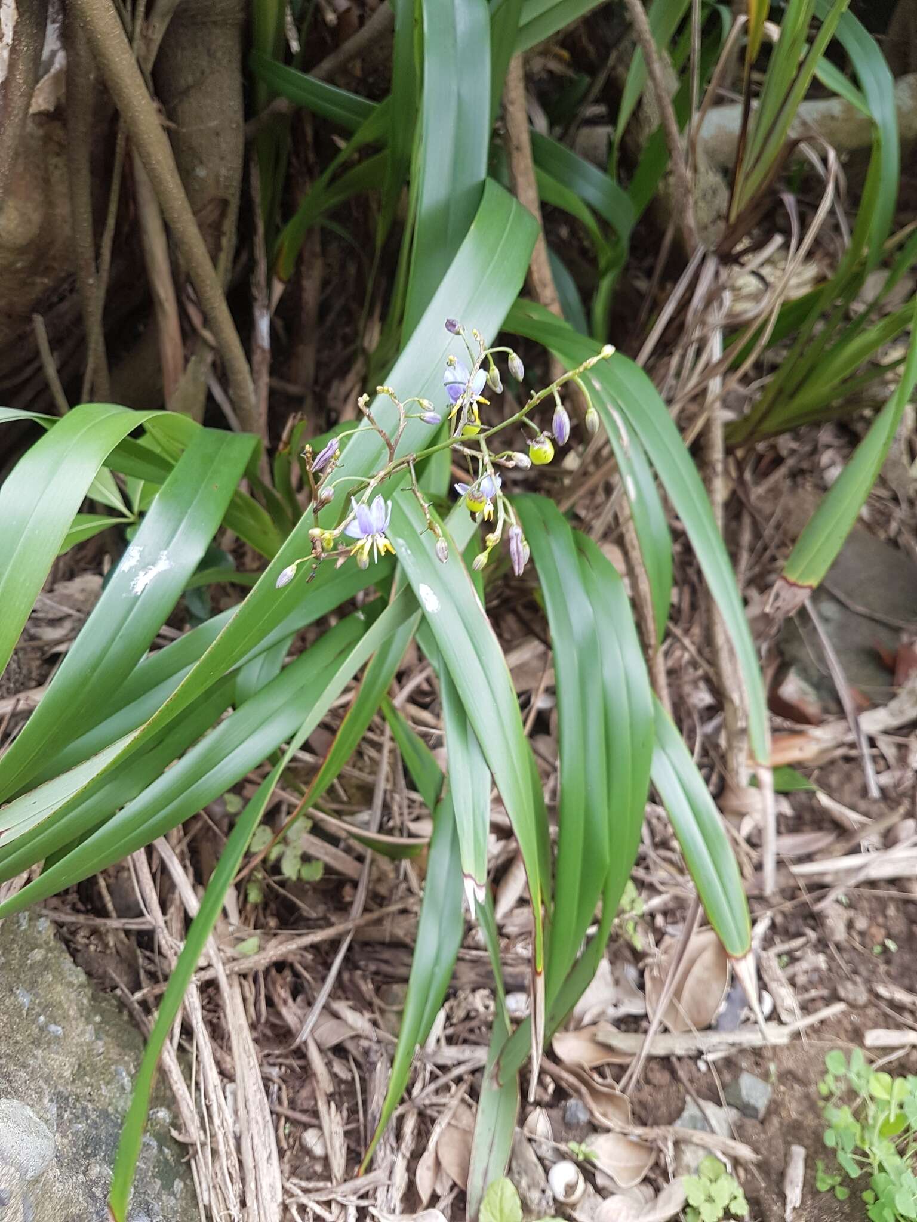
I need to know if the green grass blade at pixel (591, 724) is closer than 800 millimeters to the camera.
Yes
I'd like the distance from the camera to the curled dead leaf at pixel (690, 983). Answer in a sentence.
The camera sees the curled dead leaf at pixel (690, 983) at a depth of 421 millimeters.
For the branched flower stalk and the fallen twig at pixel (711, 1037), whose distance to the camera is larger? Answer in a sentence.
When the branched flower stalk and the fallen twig at pixel (711, 1037) are compared by camera distance, the farther is the fallen twig.
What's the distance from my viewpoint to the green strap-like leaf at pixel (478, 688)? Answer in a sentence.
The depth at the green strap-like leaf at pixel (478, 688) is 278 millimeters.
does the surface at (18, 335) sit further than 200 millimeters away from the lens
Yes
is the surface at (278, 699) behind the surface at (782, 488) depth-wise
No
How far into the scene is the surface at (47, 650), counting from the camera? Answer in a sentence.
The photo places the surface at (47, 650) at a depth of 396 millimeters.
